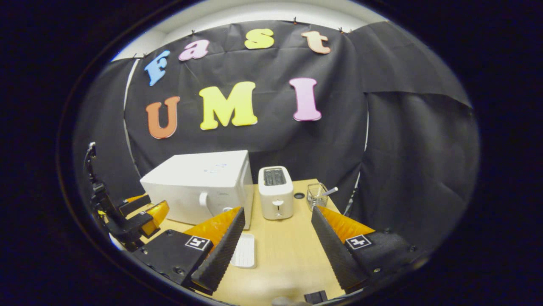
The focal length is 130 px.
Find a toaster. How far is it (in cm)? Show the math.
Location: (275, 193)
Endpoints: (259, 193), (293, 193)
Size in pixels = 293 - 259 = 34 px
True size ~ 12.2 cm
Depth = focal length * true size / size in pixels = 130 * 12.2 / 34 = 46.6 cm
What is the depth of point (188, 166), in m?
0.465
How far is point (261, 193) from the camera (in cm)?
46.0
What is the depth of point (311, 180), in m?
0.801
